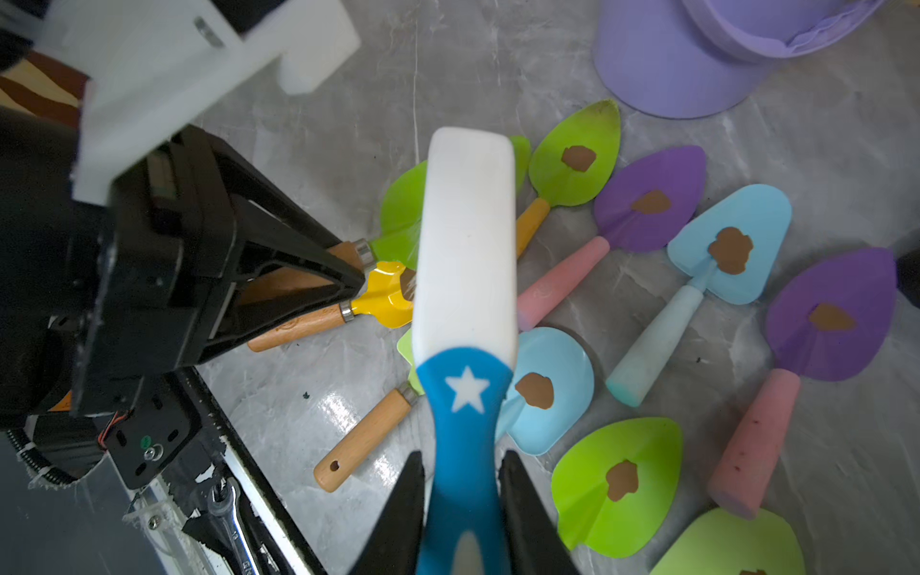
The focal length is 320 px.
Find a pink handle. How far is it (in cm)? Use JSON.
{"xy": [739, 482], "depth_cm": 20.0}
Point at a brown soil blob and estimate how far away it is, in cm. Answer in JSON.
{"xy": [730, 250], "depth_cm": 26.3}
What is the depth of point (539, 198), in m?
0.292
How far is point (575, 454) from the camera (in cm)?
23.7
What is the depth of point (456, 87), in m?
0.353
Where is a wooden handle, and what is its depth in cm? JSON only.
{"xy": [365, 436], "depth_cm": 24.3}
